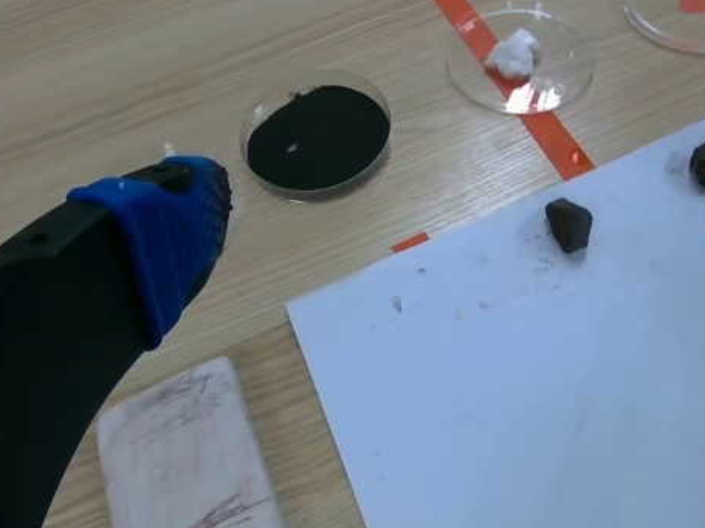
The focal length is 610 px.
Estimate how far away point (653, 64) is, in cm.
37.8
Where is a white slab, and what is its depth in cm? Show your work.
Pixel: (185, 459)
Endpoints: (107, 496), (259, 448)
Size in pixels = sqrt((259 - 107)^2 + (496 - 448)^2) = 159 px
True size: about 6.3 cm
Distance from the camera = focal length * true size / size in pixels = 610 * 6.3 / 159 = 24.2 cm
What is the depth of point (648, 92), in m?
0.365
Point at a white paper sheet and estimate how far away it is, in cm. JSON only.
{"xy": [574, 406], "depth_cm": 26.9}
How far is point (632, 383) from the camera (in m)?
0.274
